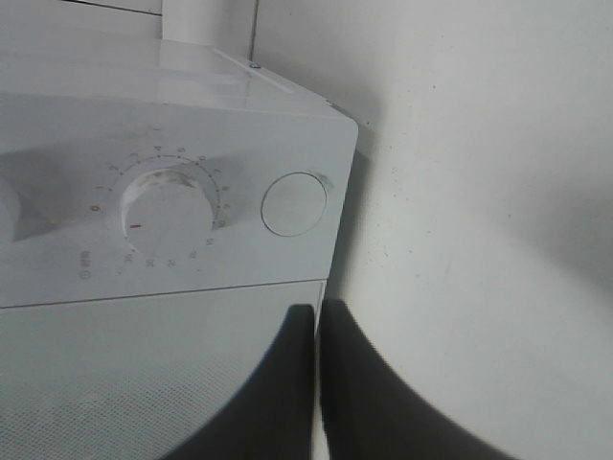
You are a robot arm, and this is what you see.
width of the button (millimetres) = 34
